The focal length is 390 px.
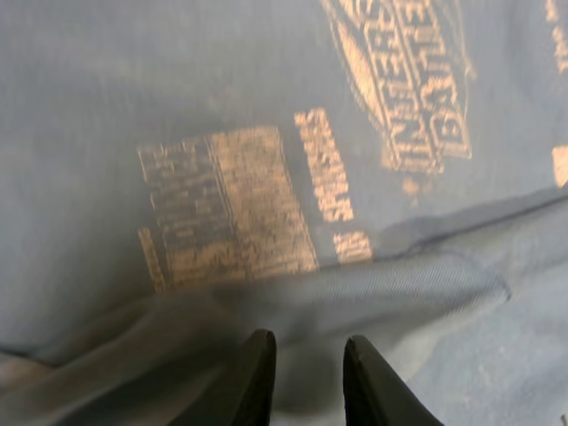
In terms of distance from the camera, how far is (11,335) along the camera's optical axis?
0.129 m

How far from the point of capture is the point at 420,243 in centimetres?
14.5

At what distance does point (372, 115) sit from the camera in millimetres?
146

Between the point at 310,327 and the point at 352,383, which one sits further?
the point at 310,327

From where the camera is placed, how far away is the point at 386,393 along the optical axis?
0.205ft

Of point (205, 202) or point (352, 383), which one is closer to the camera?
point (352, 383)

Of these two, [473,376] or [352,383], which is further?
[473,376]

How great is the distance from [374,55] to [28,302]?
150 millimetres

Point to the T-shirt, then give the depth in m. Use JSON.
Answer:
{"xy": [111, 95], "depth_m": 0.137}

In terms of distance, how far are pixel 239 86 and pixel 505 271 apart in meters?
0.127

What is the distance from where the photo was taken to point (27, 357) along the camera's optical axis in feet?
0.423

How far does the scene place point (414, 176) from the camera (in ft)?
0.480

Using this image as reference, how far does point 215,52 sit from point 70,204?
0.073 m

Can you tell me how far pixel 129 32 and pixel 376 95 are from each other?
0.092m

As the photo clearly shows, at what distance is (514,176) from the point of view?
5.93 inches

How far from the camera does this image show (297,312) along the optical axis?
0.458 ft

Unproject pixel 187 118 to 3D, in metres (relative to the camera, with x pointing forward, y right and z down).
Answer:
(0.139, -0.034, -0.033)

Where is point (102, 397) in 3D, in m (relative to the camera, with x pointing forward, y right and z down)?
(0.128, -0.059, 0.060)
